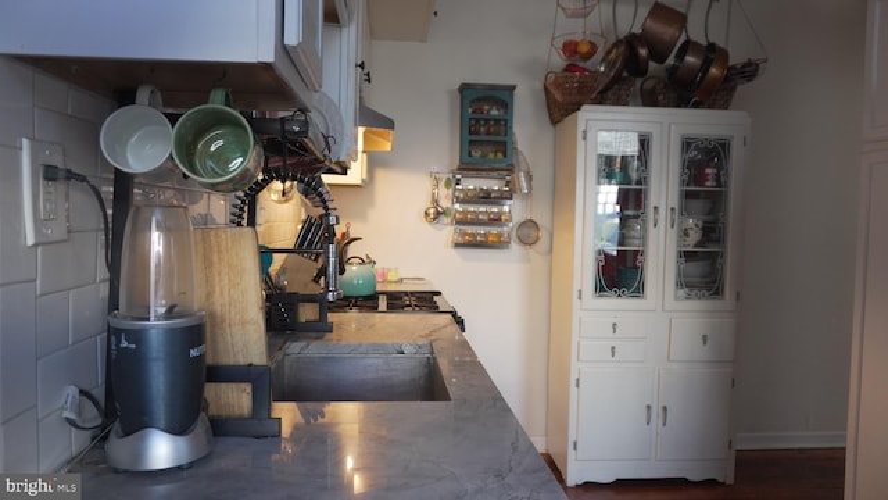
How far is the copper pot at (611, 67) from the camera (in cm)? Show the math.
Edges: (616, 39), (607, 91)
Actual size ≈ 26.2 cm
Size in the image = sqrt((616 - 607)^2 + (91 - 39)^2) = 53 px
Focal length ≈ 590 px
Depth = focal length * actual size / size in the image = 590 * 26.2 / 53 = 291.7 cm
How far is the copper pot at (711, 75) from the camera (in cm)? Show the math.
Edges: (716, 43), (700, 101)
Actual size ≈ 29.3 cm
Size in the image = sqrt((716 - 700)^2 + (101 - 43)^2) = 60 px
Depth = focal length * actual size / size in the image = 590 * 29.3 / 60 = 288.1 cm
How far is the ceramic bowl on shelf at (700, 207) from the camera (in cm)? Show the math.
Edges: (683, 205), (714, 205)
Actual size ≈ 15.6 cm
Size in the image = 714 - 683 = 31 px
Depth = focal length * actual size / size in the image = 590 * 15.6 / 31 = 296.9 cm
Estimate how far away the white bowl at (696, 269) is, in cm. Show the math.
Edges: (682, 269), (714, 268)
Actual size ≈ 16.5 cm
Size in the image = sqrt((714 - 682)^2 + (269 - 268)^2) = 32 px
Depth = focal length * actual size / size in the image = 590 * 16.5 / 32 = 304.2 cm
